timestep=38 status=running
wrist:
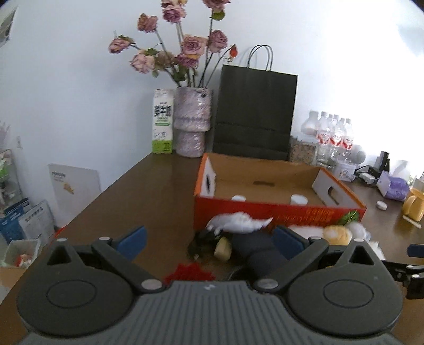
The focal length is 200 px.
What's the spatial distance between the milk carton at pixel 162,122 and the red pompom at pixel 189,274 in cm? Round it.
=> 58 cm
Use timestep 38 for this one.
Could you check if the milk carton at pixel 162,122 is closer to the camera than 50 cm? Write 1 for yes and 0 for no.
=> 0
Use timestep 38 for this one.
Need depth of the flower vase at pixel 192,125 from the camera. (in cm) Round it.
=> 64 cm
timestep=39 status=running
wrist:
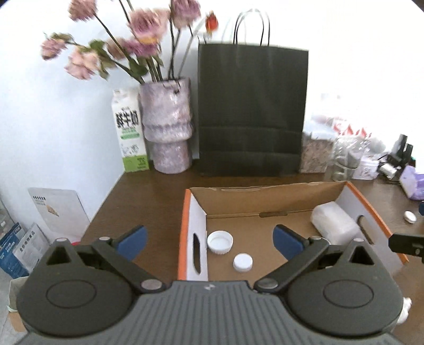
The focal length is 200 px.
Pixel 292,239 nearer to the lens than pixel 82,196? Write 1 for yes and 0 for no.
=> 1
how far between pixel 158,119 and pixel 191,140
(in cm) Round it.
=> 13 cm
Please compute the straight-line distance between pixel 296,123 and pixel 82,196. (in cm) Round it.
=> 88 cm
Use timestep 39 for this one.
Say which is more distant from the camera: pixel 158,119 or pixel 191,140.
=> pixel 191,140
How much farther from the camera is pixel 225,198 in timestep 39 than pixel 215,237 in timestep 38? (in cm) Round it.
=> 6 cm
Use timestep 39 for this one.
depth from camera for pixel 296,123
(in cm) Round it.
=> 43 cm
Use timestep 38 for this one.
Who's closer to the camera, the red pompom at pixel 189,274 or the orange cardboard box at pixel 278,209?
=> the red pompom
